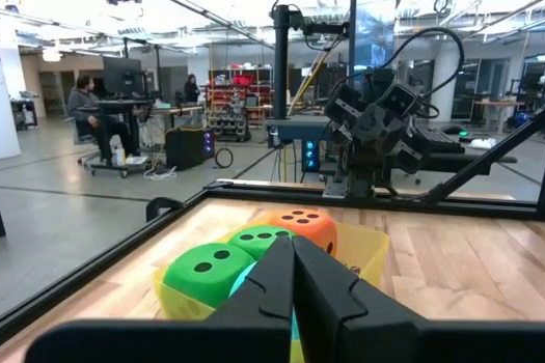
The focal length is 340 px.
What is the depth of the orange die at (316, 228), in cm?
47.4
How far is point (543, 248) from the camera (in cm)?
53.9
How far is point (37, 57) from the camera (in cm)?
619.5
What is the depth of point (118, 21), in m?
5.738
